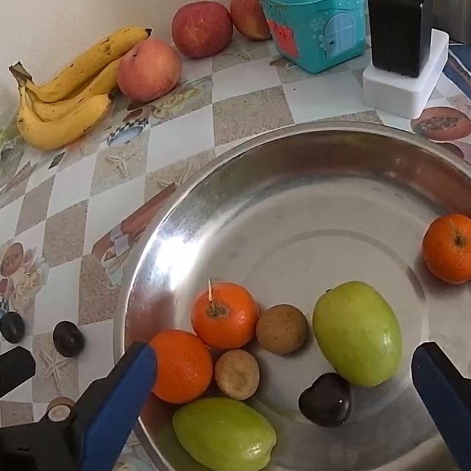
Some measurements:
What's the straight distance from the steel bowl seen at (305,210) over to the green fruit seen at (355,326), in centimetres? It comes to 9.4 centimetres.
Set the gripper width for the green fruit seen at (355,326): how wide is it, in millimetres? The green fruit seen at (355,326): about 37 millimetres.
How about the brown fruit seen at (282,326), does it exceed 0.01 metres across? Yes
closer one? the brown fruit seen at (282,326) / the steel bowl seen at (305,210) The brown fruit is in front.
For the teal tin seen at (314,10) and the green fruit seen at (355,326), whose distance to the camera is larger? The teal tin.
